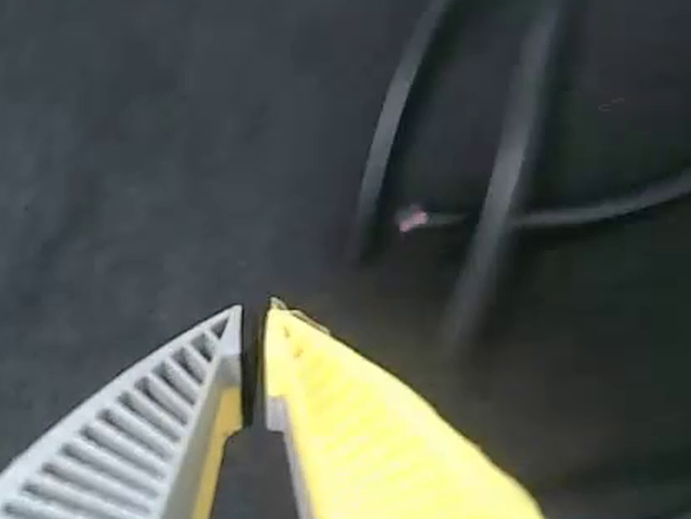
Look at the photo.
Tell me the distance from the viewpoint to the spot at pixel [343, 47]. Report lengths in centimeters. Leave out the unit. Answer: 14.6
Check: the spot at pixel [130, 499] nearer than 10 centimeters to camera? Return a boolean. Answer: true
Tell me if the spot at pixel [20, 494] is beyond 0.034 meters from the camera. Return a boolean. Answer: true
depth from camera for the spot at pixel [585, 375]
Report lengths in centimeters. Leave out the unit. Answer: 15.6
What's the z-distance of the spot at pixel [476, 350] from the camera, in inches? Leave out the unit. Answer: 6.1
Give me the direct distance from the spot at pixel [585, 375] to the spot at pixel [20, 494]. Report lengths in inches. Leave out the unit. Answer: 4.4
